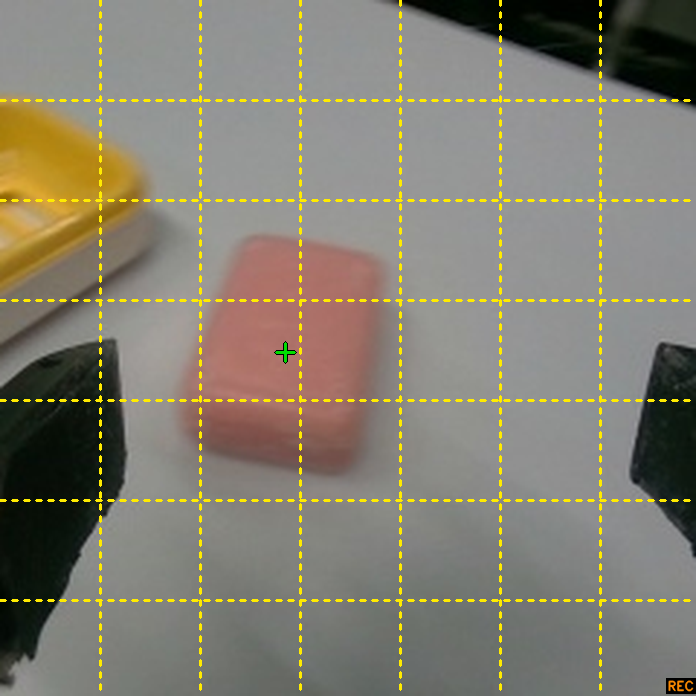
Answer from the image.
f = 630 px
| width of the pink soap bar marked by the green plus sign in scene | 0.052 meters |
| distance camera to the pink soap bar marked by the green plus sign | 0.186 meters |
